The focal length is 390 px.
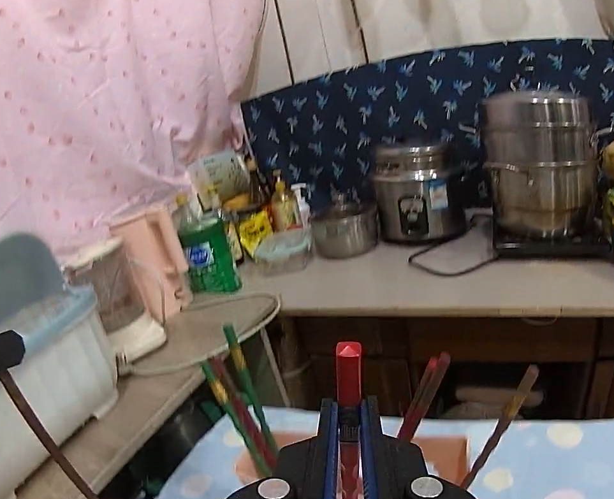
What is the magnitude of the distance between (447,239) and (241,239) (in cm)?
58.8

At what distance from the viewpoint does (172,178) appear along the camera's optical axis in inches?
45.51

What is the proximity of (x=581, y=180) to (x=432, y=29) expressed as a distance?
72.1 centimetres

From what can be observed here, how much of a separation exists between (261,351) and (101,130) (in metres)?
0.673

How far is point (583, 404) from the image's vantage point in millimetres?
736

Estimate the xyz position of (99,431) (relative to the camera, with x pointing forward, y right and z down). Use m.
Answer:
(0.501, -0.329, 0.262)

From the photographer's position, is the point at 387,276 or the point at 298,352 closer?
the point at 387,276

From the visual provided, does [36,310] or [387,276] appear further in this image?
[387,276]

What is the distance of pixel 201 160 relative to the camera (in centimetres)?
125.3

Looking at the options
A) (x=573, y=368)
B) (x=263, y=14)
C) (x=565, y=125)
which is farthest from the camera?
(x=263, y=14)

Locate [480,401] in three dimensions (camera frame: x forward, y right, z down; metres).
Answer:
(1.047, 0.522, 0.450)

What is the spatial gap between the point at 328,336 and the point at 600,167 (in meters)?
0.812

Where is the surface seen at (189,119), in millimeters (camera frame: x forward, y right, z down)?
(1170, -373, -418)

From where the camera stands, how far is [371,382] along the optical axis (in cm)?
94.5

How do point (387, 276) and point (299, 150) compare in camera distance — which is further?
point (299, 150)

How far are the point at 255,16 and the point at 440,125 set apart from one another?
0.774 m

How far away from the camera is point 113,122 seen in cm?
89.8

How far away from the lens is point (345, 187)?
4.461ft

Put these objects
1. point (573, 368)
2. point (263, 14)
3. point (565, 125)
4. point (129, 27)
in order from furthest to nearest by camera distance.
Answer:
point (263, 14), point (129, 27), point (573, 368), point (565, 125)

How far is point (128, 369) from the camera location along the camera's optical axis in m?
0.639

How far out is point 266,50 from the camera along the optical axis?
135.5cm

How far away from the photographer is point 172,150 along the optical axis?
1.155m

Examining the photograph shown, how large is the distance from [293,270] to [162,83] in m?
0.702
